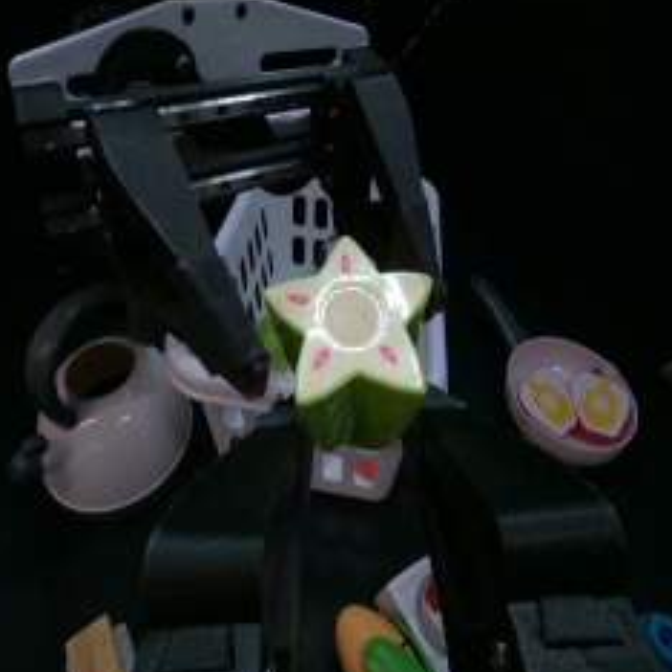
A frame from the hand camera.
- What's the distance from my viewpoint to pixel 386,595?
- 12.2 inches.
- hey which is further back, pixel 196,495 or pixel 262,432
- Pixel 262,432.
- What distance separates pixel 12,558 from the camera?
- 12.8 inches.
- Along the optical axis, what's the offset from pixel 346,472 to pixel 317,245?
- 7.1 inches.
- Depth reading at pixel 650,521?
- 14.8 inches.
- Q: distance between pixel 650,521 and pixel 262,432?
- 15.8 inches.
